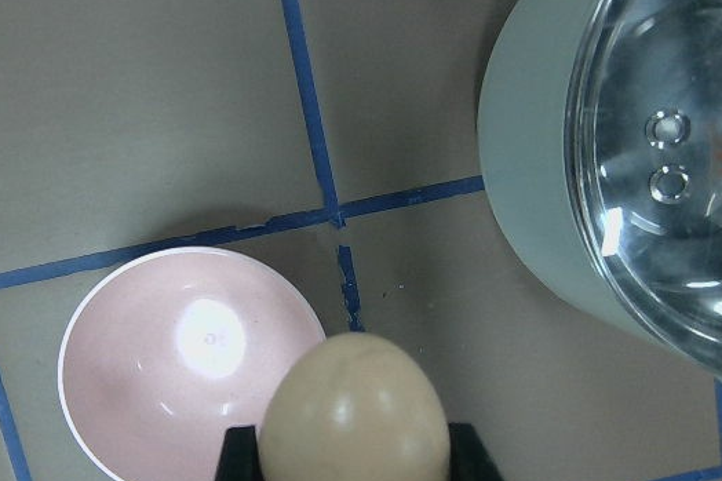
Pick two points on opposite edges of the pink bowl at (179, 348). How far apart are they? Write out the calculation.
Actual size ≈ 14.0 cm
Edge pixels: (95, 463), (249, 258)
Size in pixels = √((249 − 95)² + (463 − 258)²) = 256 px
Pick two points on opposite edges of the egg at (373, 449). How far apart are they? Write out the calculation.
Actual size ≈ 4.3 cm
Edge pixels: (259, 449), (449, 449)
Size in pixels = 449 − 259 = 190 px
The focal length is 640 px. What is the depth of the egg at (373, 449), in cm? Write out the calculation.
Depth = focal length × actual size / size in pixels = 640 × 4.3 / 190 = 14.5 cm
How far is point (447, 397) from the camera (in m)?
0.43
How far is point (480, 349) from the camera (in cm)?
42.1
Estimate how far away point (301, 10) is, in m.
0.38
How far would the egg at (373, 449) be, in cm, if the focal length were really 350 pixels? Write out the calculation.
Depth = focal length × actual size / size in pixels = 350 × 4.3 / 190 = 7.9 cm
